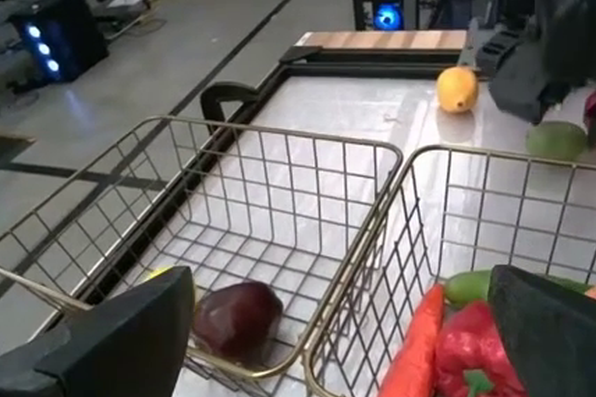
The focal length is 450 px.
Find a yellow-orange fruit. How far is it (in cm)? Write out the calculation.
Position in the image: (454, 91)
Endpoints: (457, 66), (457, 113)
Size in pixels = 113 − 66 = 47 px
Actual size ≈ 6.3 cm
Depth = focal length × actual size ÷ size in pixels = 450 × 6.3 ÷ 47 = 60.3 cm
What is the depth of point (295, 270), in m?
0.458
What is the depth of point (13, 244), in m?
1.983
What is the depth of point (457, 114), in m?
0.615
